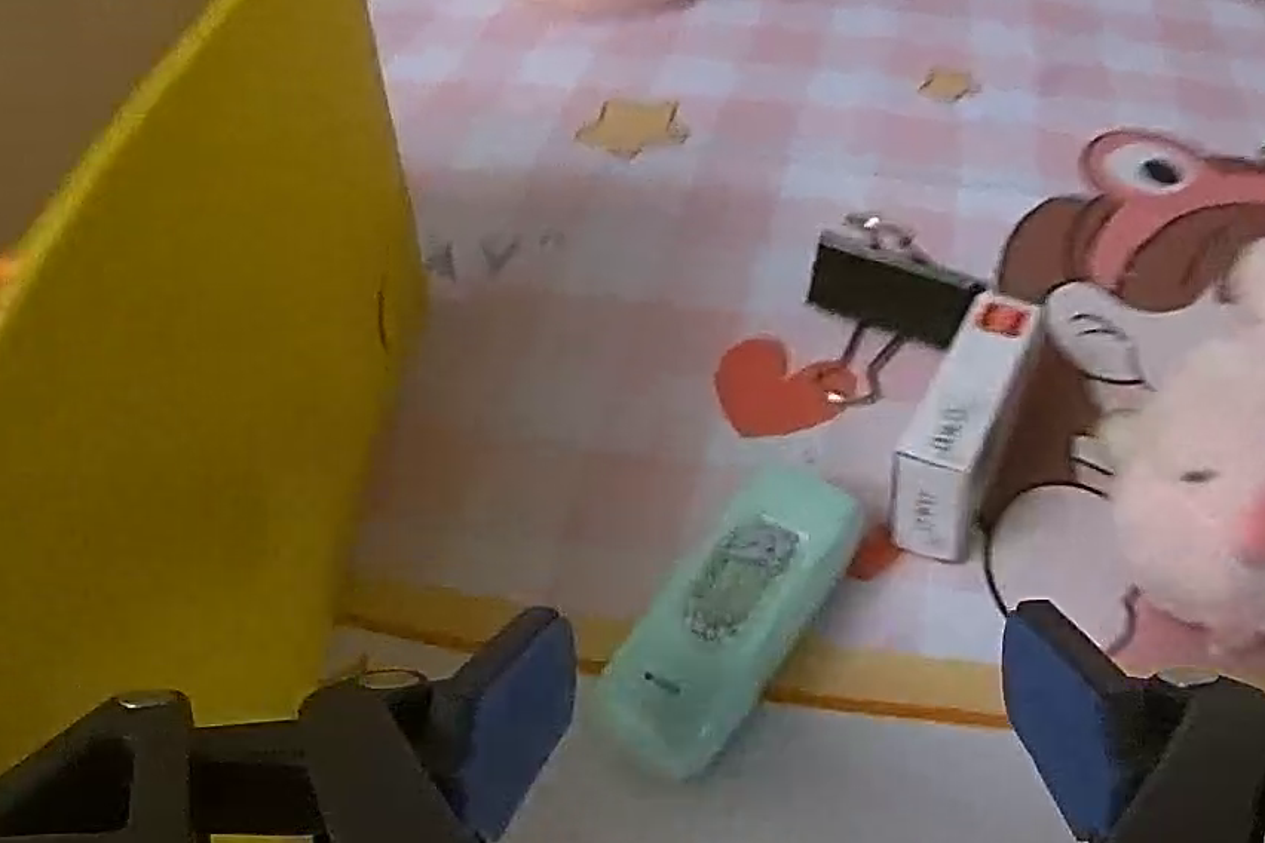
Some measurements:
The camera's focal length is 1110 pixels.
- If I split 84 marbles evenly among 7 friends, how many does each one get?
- Each friend gets 12 marbles.
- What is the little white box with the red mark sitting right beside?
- It is right next to the black binder clip.
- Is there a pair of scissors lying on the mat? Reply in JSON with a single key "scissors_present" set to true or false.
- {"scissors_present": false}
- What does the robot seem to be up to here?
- Picking up small desk items
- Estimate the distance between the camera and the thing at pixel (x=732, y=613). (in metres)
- ~0.205 m
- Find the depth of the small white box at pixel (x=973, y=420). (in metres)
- ~0.226 m
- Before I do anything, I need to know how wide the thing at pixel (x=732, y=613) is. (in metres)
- ~0.027 m
